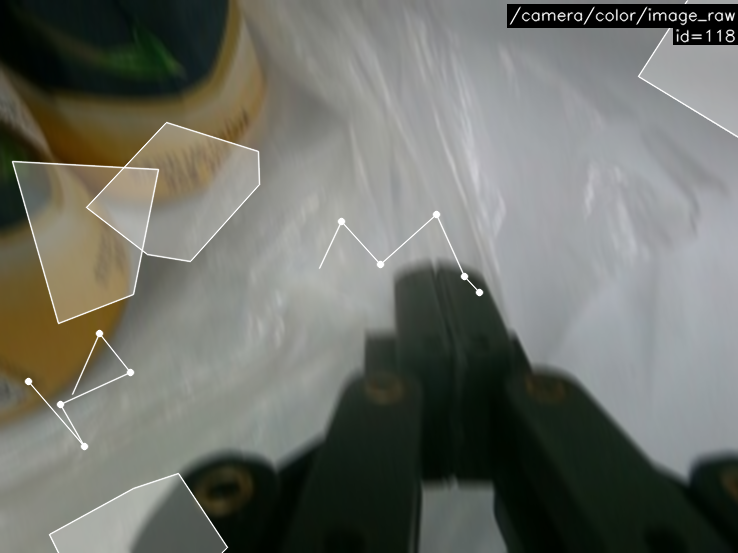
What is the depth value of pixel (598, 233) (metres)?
0.110 m.
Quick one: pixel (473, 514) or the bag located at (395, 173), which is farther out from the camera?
The bag located at (395, 173).
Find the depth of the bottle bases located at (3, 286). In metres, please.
0.087 m.
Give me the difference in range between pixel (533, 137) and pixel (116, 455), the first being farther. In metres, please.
0.038 m.
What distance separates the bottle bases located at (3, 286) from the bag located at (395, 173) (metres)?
0.082 m.
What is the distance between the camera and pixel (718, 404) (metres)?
0.103 m.
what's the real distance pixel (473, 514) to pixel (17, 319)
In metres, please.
0.087 m.
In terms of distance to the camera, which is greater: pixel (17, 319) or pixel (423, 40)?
Pixel (423, 40).
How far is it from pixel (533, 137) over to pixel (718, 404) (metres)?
0.074 m.
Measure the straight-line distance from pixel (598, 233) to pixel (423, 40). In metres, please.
0.077 m.
